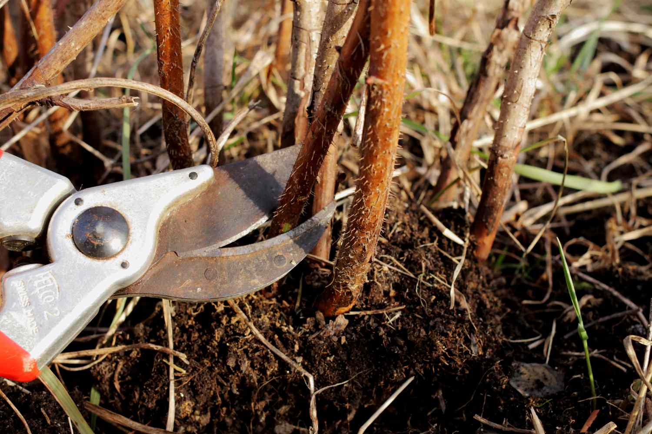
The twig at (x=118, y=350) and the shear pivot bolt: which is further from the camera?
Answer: The twig.
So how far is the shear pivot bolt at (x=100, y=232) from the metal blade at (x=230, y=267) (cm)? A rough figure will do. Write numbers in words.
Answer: Three centimetres.
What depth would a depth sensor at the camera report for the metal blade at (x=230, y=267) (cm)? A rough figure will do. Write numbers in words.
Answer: Twenty-two centimetres.
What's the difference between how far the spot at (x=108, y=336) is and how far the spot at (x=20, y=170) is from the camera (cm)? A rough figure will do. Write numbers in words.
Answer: Four centimetres.
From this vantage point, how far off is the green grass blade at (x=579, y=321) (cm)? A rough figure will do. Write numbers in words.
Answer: Twenty-four centimetres.
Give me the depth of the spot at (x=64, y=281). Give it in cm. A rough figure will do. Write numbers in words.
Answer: Twenty-one centimetres.
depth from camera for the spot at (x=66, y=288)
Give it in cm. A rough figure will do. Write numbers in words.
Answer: Twenty-one centimetres.
